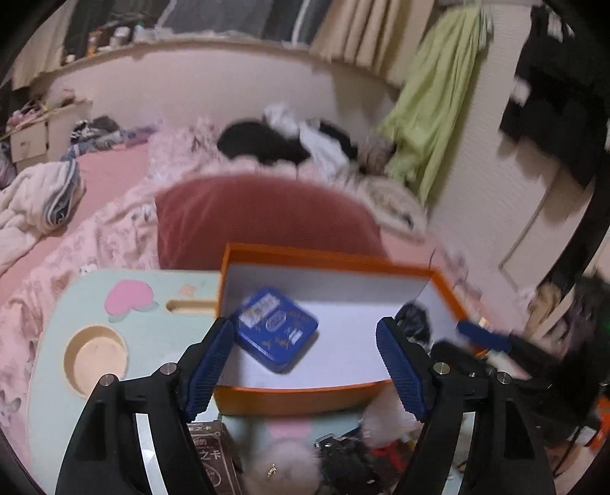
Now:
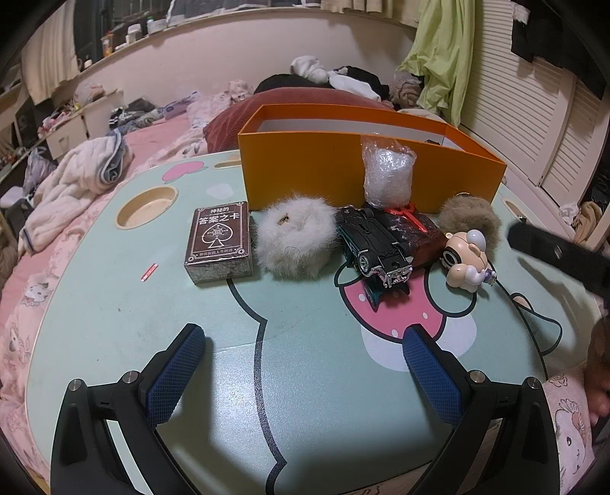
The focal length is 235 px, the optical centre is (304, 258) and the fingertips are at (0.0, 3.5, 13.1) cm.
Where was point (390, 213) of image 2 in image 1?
[374, 454]
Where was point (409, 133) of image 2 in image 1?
[391, 288]
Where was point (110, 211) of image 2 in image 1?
[54, 345]
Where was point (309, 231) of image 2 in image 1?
[297, 486]
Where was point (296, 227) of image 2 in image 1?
[284, 482]
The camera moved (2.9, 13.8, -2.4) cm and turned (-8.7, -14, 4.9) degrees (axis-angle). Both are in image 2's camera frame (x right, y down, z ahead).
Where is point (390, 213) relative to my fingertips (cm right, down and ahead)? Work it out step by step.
Match in image 1: (374, 454)
Lens distortion: too large to triangulate
Estimated depth ~ 14.5 cm
Right of the camera ~ 5.7 cm
Down from the camera ~ -3.0 cm
Offset = (right, down, depth) - fingertips = (5.7, -3.0, 14.5) - (0.0, 3.5, 13.1) = (5.7, -6.5, 1.4) cm
Is that point where the fingertips would close? no
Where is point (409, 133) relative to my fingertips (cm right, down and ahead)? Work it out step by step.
Match in image 1: (391, 288)
Lens distortion: too large to triangulate
Estimated depth ~ 24.4 cm
Right of the camera ~ 13.3 cm
Down from the camera ~ -15.8 cm
Offset = (right, down, depth) - fingertips = (13.3, -15.8, 24.4) - (0.0, 3.5, 13.1) = (13.3, -19.3, 11.3) cm
Is that point where the fingertips would close? no
